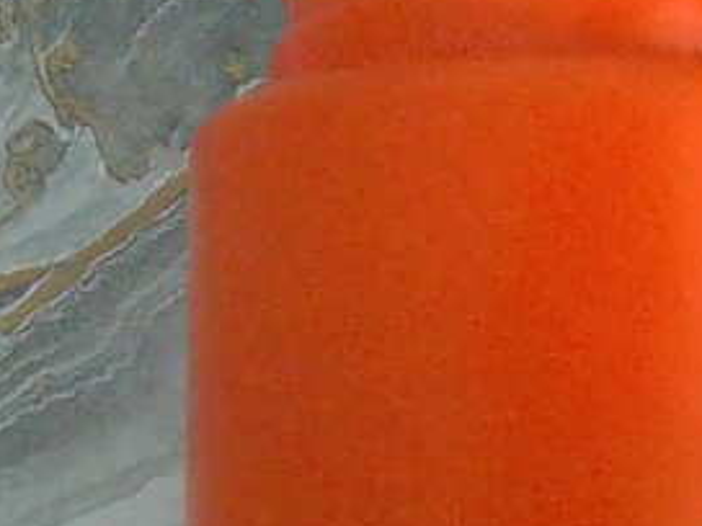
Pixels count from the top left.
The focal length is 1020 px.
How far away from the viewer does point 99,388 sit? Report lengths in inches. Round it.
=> 5 in
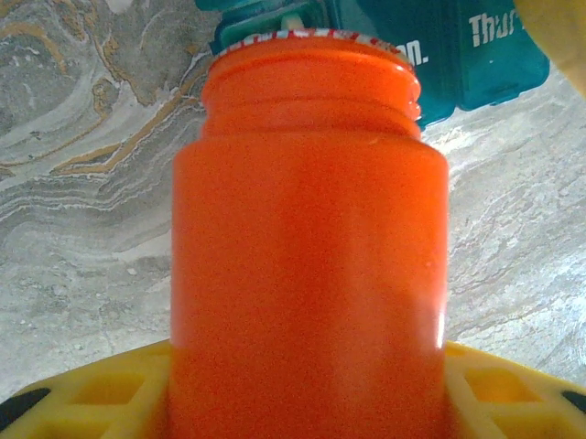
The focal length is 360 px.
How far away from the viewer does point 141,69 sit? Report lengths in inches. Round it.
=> 4 in
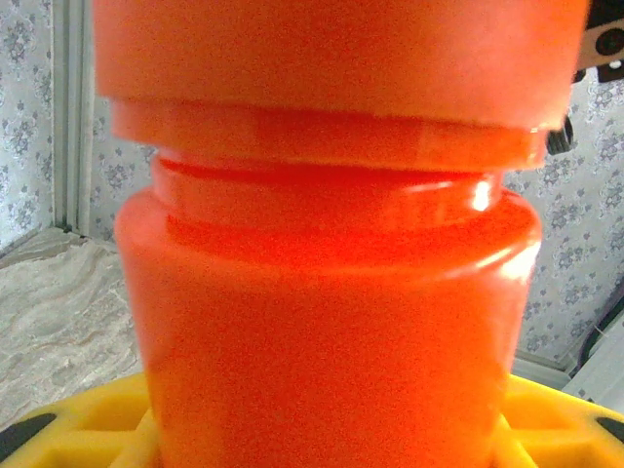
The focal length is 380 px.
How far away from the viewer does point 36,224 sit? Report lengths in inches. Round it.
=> 25 in
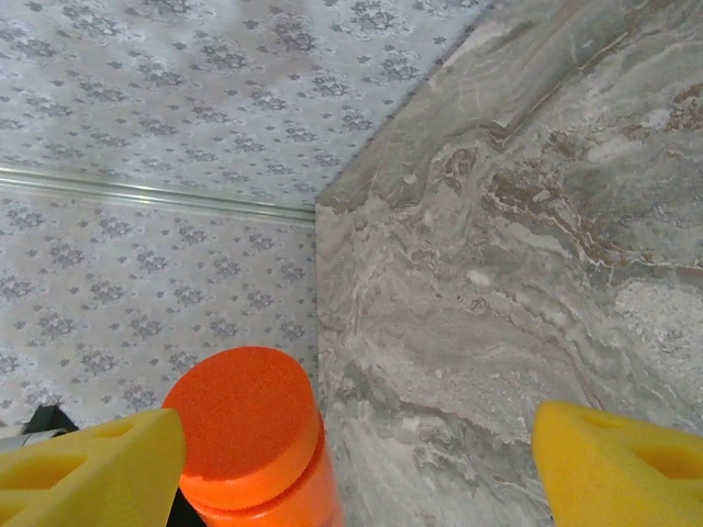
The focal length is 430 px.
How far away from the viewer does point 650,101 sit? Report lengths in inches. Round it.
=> 11 in
